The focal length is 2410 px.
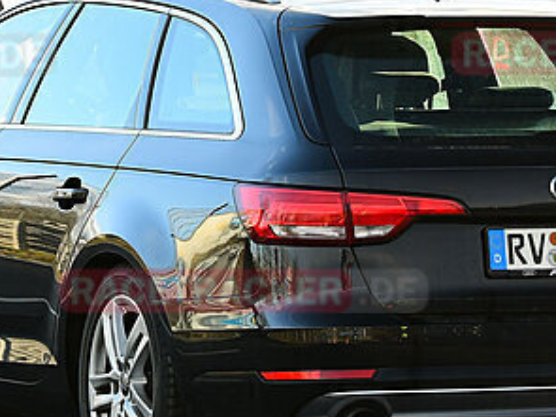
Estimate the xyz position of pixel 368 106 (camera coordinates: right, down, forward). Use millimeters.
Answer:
(231, -259, 6143)

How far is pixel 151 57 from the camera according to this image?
6792 mm

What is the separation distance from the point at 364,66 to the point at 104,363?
1.10 m

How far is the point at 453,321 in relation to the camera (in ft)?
19.6

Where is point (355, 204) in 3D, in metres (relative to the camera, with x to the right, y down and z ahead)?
(0.19, -0.01, 5.90)

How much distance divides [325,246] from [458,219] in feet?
1.13

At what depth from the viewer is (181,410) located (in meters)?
6.16

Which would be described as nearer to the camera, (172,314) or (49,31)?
(172,314)

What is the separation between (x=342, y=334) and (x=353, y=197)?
0.34 m

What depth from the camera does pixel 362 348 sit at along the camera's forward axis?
233 inches

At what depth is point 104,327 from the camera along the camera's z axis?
21.5 feet

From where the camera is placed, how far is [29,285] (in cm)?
693

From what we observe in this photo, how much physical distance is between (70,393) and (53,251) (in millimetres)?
400

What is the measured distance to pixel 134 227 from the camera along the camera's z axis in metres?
6.34

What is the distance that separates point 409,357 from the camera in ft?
19.5

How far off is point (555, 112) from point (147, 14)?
130 centimetres

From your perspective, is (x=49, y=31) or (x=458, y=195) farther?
(x=49, y=31)

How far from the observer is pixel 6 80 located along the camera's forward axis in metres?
7.52

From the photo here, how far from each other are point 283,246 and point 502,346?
60 centimetres

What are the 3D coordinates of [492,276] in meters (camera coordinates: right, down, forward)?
(0.53, 0.17, 6.00)

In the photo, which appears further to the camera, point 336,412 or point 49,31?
point 49,31
